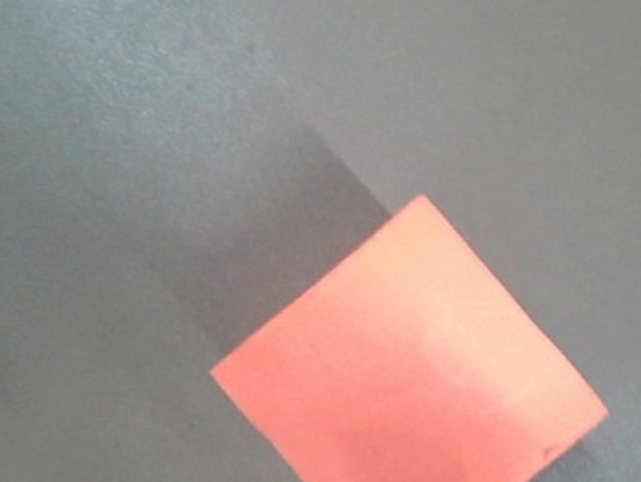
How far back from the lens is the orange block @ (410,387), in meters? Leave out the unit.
0.167
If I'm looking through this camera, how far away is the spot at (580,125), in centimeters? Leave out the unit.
22.5
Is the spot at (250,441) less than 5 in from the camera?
no
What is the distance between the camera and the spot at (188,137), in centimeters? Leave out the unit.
22.5
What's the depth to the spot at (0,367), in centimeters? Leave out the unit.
22.1
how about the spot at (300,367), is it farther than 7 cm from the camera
yes
